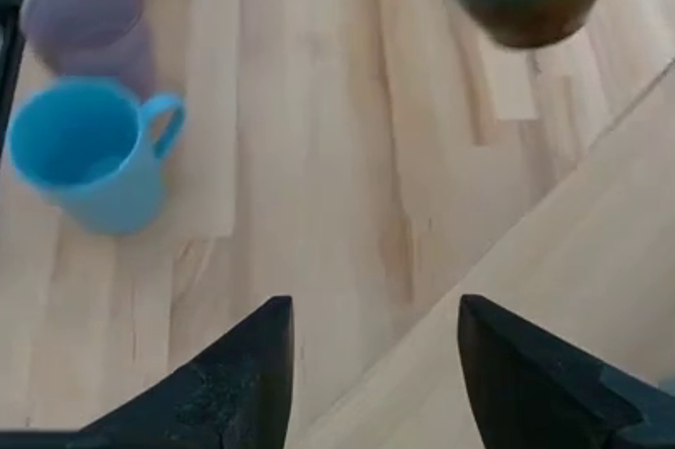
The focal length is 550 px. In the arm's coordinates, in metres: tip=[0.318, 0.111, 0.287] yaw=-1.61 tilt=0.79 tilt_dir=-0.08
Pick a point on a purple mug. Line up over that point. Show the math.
Purple mug: pixel (83, 9)
Going straight down, the gripper lands at: (341, 401)
Gap right in the picture: about -0.195 m
Gap up in the picture: about 0.297 m
Picture right, in the arm's axes = (cos(yaw), sin(yaw)) = (cos(-1.61), sin(-1.61)) = (-0.039, -0.999)
Picture up, in the arm's axes = (-sin(yaw), cos(yaw)) = (0.999, -0.039)
Move = gap right * picture right + gap up * picture up = -0.195 * (-0.039, -0.999) + 0.297 * (0.999, -0.039) = (0.304, 0.183) m
Goal = tip + move = (0.318, 0.111) + (0.304, 0.183) = (0.622, 0.294) m
Distance to move = sqrt(0.304^2 + 0.183^2) = 0.355 m
Lined up before the move (within 0.02 m)? 0.355 >= 0.02, so no
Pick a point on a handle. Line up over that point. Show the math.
Handle: pixel (164, 103)
Going straight down, the gripper lands at: (341, 401)
Gap right in the picture: about -0.120 m
Gap up in the picture: about 0.207 m
Picture right, in the arm's axes = (cos(yaw), sin(yaw)) = (cos(-1.61), sin(-1.61)) = (-0.039, -0.999)
Picture up, in the arm's axes = (-sin(yaw), cos(yaw)) = (0.999, -0.039)
Move = gap right * picture right + gap up * picture up = -0.120 * (-0.039, -0.999) + 0.207 * (0.999, -0.039) = (0.211, 0.112) m
Goal = tip + move = (0.318, 0.111) + (0.211, 0.112) = (0.529, 0.223) m
Distance to move = sqrt(0.211^2 + 0.112^2) = 0.239 m
Lined up before the move (within 0.02 m)? 0.239 >= 0.02, so no
